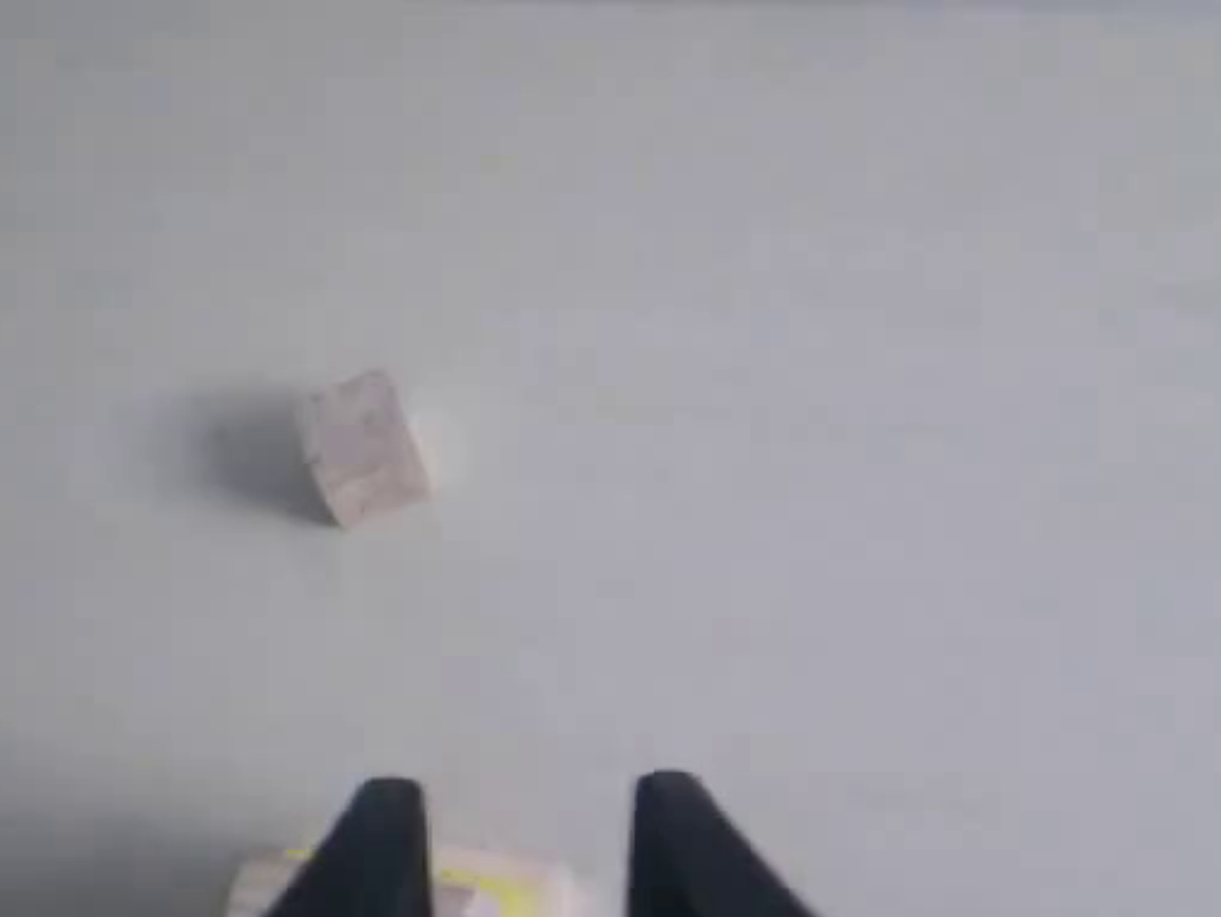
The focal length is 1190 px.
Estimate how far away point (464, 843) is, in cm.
42.7
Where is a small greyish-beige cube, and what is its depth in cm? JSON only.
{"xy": [360, 452], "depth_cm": 43.9}
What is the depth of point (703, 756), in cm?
43.0
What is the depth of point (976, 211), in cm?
49.6
